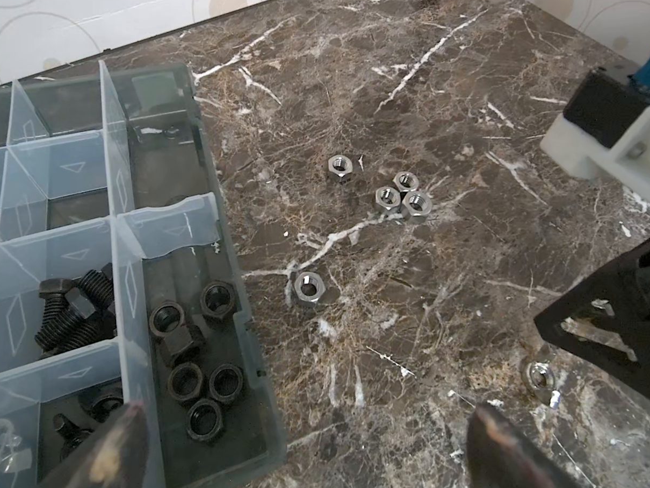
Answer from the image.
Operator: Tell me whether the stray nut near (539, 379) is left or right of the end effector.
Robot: Right.
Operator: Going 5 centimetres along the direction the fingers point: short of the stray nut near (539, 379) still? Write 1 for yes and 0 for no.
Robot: 1
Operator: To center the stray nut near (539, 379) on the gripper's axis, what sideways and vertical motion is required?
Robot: Right by 15.8 centimetres, down by 11.5 centimetres.
